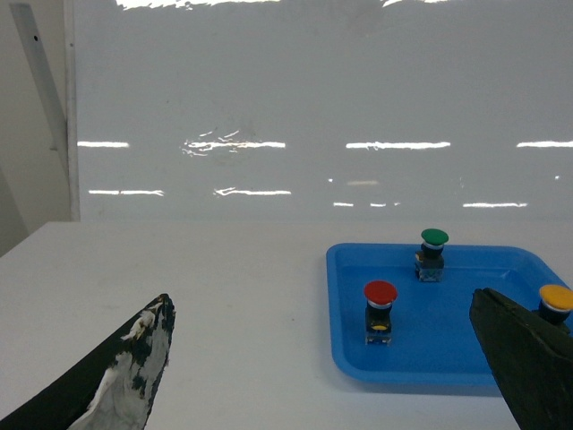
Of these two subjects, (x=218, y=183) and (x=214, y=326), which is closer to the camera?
(x=214, y=326)

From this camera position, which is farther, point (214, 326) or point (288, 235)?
point (288, 235)

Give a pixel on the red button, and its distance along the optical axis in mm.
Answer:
(379, 294), 411 mm

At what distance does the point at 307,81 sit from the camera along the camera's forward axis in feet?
2.307

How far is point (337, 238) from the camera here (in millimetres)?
666

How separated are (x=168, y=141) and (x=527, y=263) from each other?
0.672 m

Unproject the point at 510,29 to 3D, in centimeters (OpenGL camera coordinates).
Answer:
(41.1, 37.2, -68.3)

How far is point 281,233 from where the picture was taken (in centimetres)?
68.7

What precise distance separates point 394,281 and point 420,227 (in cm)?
19.8

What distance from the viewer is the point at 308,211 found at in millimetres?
735

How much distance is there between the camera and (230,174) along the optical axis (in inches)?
28.79

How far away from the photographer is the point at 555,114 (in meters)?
0.708

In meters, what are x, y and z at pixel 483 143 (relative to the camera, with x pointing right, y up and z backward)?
(0.375, 0.161, -0.715)

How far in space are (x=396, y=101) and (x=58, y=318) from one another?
672mm

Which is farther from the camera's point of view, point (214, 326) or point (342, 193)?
point (342, 193)

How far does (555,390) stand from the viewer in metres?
0.075

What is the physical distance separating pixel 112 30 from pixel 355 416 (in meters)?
0.781

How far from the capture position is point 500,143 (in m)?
0.714
